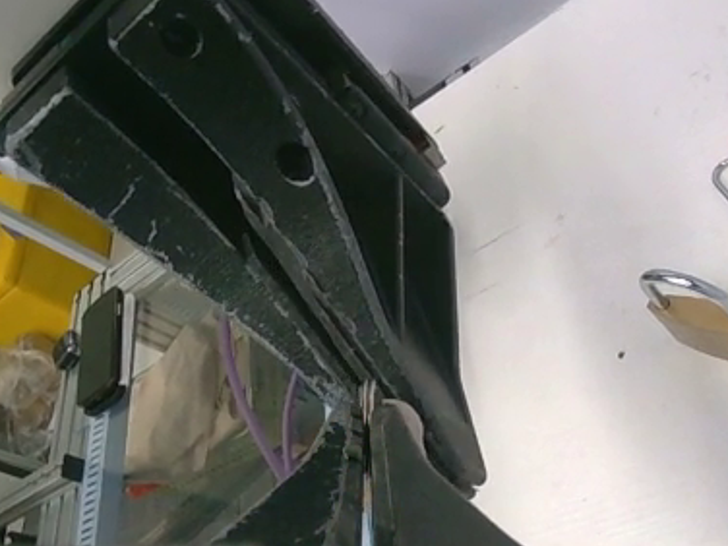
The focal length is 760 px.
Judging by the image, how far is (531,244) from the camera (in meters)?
0.590

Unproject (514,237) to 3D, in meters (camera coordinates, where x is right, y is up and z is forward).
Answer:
(0.120, 0.028, 0.603)

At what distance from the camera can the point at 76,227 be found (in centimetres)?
278.1

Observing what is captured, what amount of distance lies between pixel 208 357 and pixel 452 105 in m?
0.562

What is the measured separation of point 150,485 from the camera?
1.064 m

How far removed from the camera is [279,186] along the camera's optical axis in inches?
6.25

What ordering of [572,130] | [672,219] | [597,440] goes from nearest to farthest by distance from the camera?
[597,440] < [672,219] < [572,130]

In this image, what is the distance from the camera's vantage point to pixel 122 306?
0.950 metres

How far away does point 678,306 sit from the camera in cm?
43.2

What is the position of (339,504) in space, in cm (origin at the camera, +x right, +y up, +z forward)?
(-0.3, -2.8, 9.0)

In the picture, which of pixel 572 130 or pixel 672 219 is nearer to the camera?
pixel 672 219

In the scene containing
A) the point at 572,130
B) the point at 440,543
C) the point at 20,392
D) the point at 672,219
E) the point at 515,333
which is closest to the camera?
the point at 440,543

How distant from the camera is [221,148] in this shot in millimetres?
157

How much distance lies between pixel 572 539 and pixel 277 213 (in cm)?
37.8

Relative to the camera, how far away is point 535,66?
0.682 metres

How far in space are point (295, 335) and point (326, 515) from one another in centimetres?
8.2

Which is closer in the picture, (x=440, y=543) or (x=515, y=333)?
(x=440, y=543)

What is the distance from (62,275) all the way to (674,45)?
2460 mm

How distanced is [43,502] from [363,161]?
0.861m

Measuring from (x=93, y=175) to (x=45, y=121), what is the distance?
0.014 m

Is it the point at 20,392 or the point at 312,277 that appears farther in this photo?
the point at 20,392

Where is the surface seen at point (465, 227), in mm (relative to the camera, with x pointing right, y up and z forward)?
(87, 38, 645)

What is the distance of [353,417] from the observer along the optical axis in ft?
0.428
